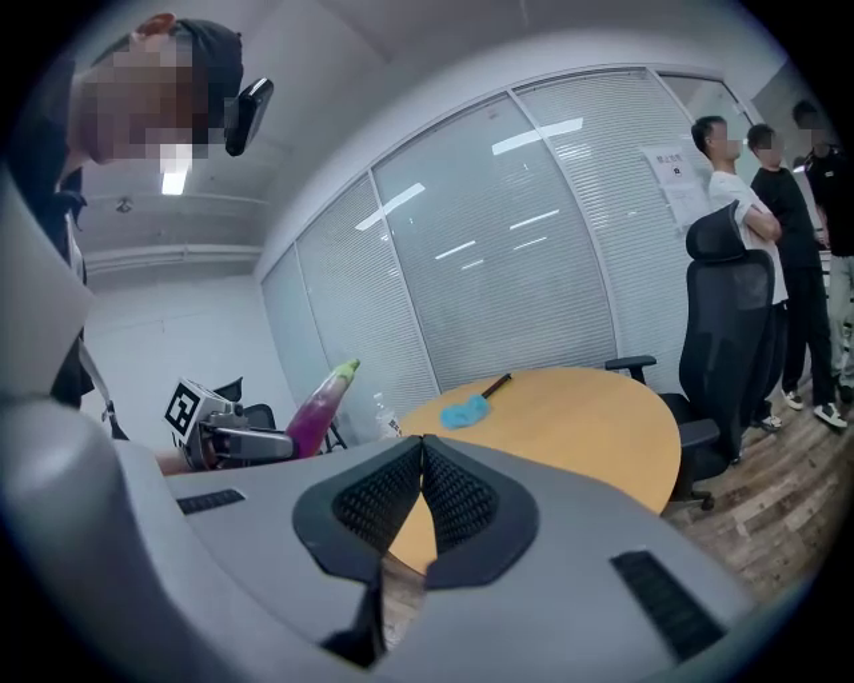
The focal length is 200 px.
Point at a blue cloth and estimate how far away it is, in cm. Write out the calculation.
Pixel: (473, 411)
Endpoints: (442, 422), (488, 403)
Size in the image = √((488 − 442)² + (422 − 403)²) = 50 px
True size ≈ 19.2 cm
Distance = focal length × true size / size in the image = 200 × 19.2 / 50 = 76.8 cm
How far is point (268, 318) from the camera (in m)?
2.32
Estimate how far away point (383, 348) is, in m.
1.51
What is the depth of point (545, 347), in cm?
101.1
